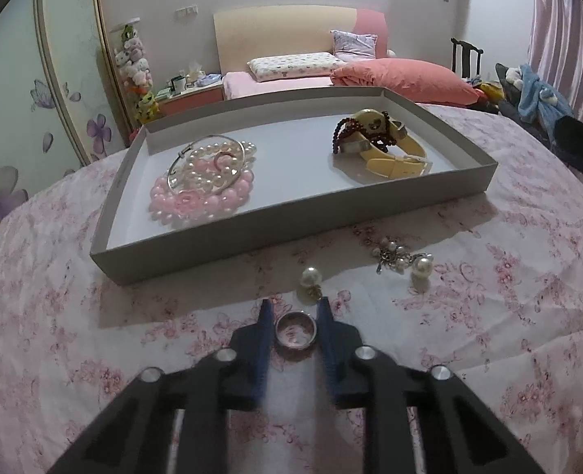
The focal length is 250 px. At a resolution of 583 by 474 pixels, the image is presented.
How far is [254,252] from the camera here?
155 millimetres

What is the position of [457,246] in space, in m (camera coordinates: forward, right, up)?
(0.150, 0.118, -0.006)

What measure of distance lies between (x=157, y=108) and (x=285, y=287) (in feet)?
6.493

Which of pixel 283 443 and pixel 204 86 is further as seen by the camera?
pixel 204 86

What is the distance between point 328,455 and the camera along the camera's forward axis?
7.8cm

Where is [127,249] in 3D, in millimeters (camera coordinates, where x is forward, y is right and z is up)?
(119, -92, -6)

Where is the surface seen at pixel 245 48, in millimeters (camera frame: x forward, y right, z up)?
(1530, -363, 1475)

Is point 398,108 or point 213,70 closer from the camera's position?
point 398,108

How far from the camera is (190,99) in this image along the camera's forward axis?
1.480 metres

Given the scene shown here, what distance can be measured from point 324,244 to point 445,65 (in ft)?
10.542

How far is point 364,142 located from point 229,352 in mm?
185

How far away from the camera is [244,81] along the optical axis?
1439mm

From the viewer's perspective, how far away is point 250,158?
224mm

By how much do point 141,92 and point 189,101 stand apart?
440mm

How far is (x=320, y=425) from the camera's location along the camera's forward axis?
0.291 feet

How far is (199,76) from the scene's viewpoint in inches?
60.52

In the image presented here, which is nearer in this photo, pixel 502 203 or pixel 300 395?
pixel 300 395

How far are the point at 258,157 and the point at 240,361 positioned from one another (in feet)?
0.633

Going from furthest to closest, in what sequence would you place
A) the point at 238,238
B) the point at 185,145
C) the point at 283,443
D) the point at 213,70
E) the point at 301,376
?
the point at 213,70 > the point at 185,145 > the point at 238,238 > the point at 301,376 > the point at 283,443

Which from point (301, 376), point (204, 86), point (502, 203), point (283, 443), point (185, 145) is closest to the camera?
point (283, 443)

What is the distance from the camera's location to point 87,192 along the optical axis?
0.225 meters

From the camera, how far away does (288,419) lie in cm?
9.2

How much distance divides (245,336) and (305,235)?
0.273 ft
